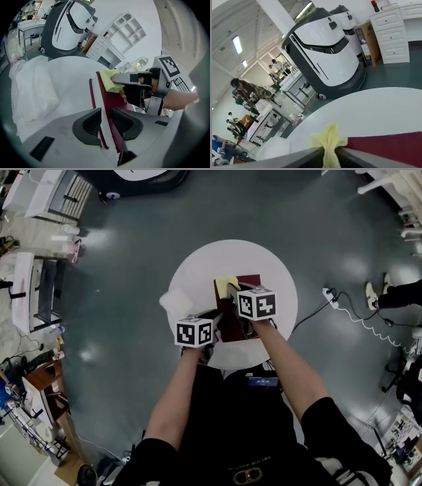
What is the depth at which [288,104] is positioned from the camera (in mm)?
2976

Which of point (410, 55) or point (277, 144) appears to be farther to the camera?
point (410, 55)

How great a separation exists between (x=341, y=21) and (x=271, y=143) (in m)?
1.586

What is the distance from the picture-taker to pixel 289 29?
4.947 ft

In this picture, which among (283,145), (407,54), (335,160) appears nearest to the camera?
(335,160)

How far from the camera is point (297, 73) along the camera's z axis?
5.920 feet

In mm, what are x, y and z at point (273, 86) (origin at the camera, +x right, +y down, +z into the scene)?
(-2701, 71, 5566)

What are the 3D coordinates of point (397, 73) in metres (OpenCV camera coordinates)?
(1.005, -0.173, 0.912)

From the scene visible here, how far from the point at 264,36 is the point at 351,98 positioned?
5.003 metres

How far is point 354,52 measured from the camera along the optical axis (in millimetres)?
1399

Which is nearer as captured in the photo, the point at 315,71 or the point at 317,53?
the point at 317,53

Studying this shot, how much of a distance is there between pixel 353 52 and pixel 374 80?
1.555ft

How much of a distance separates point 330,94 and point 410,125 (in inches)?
46.72

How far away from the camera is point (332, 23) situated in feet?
3.065

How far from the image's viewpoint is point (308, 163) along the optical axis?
6.2cm

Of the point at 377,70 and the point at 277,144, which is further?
the point at 377,70

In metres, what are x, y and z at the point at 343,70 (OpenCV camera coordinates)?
(0.286, -0.158, 1.002)

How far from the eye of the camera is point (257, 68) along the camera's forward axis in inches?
199.49

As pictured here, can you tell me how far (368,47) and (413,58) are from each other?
690 mm

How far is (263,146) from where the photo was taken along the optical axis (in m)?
0.180

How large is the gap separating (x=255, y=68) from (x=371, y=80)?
5806mm

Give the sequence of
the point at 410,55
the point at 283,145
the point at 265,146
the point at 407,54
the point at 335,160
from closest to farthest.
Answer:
the point at 335,160, the point at 265,146, the point at 283,145, the point at 407,54, the point at 410,55

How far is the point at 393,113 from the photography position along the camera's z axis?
12.6 cm
